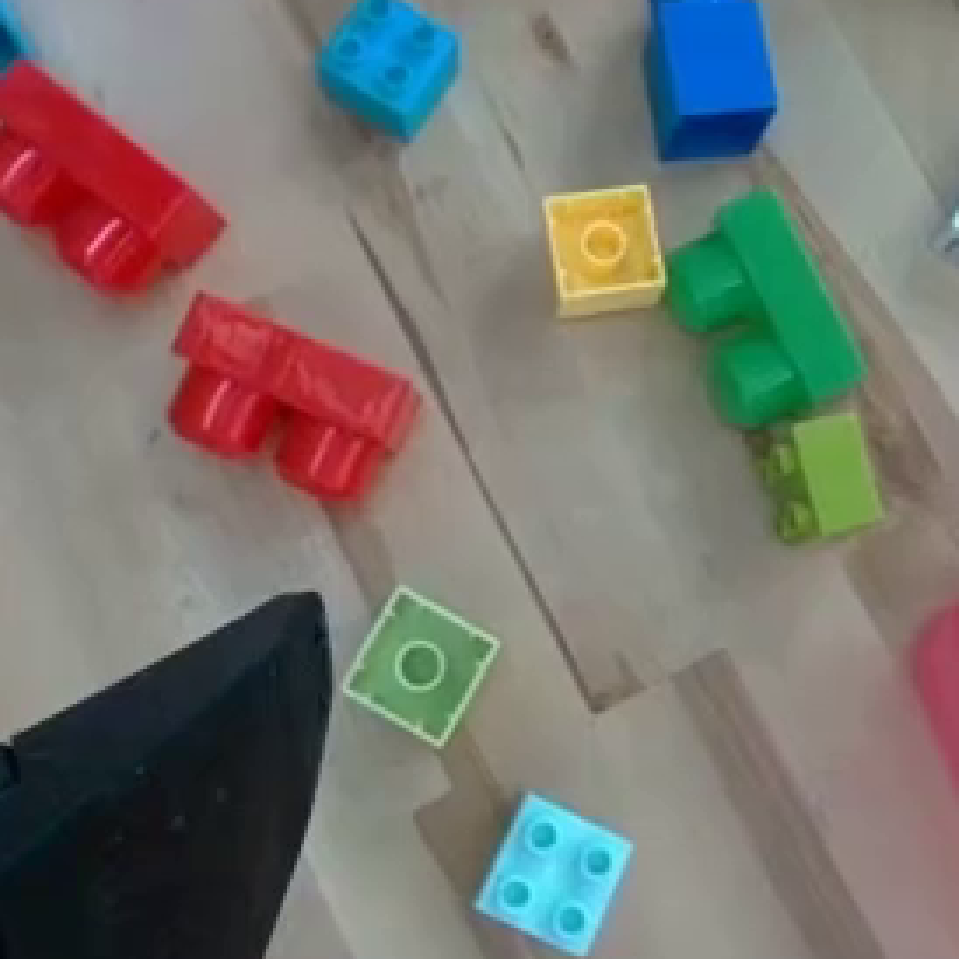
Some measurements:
required jaw opening for the small four-stud plastic block seen at (x=561, y=855):
3.1 cm.
